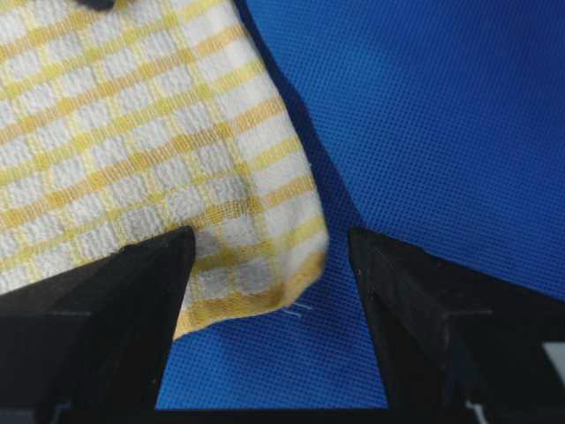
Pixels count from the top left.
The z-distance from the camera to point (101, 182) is 17.5 cm.
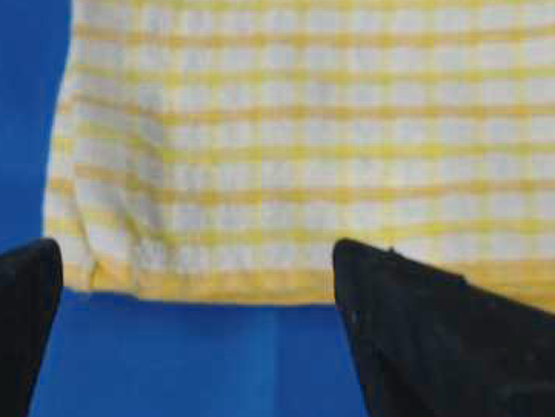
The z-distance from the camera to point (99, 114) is 30.2 cm.
